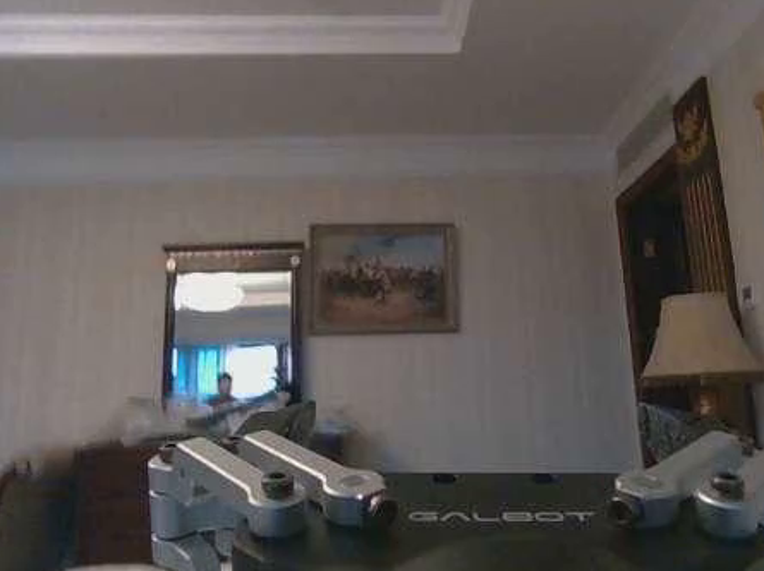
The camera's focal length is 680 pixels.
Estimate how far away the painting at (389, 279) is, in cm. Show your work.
True size ≈ 80.3 cm
Edges: (309, 279), (455, 279)
Size in the image = 455 - 309 = 146 px
Depth = focal length × true size / size in the image = 680 × 80.3 / 146 = 374.0 cm
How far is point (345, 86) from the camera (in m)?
3.252
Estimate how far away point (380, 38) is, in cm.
293.4
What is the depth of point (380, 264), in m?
3.741
